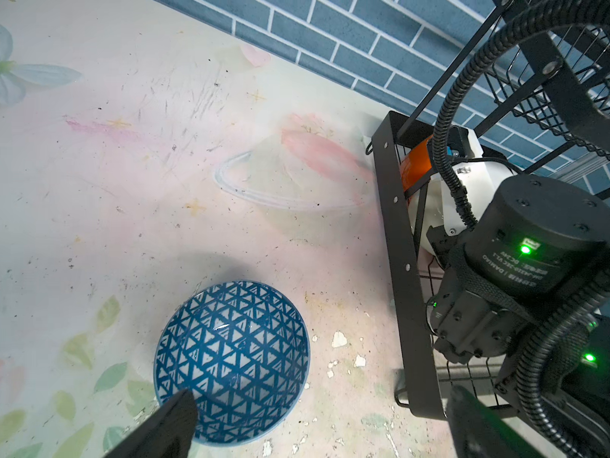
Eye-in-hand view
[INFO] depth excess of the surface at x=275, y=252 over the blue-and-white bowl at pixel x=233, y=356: 0.084 meters
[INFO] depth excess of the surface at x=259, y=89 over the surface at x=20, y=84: 0.122 meters
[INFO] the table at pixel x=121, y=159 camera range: 0.319 meters
